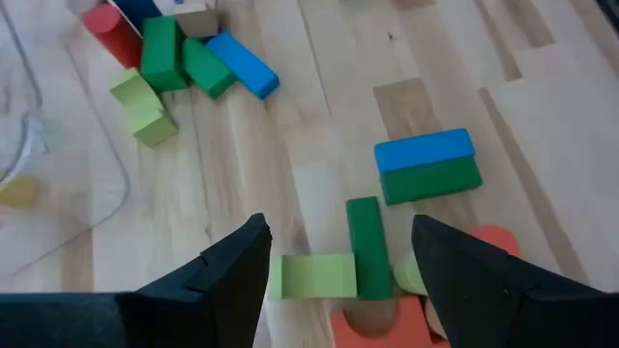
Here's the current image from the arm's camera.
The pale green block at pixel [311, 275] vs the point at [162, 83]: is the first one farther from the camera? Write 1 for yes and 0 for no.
0
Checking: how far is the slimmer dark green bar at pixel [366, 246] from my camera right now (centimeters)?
Close to 23.3cm.
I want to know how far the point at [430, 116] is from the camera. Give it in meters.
The camera is 0.275m from the point at [430, 116].
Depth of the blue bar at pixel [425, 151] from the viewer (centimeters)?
About 25.1cm from the camera.
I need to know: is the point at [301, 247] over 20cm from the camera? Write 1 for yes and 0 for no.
1
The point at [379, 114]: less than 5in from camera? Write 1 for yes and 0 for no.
0
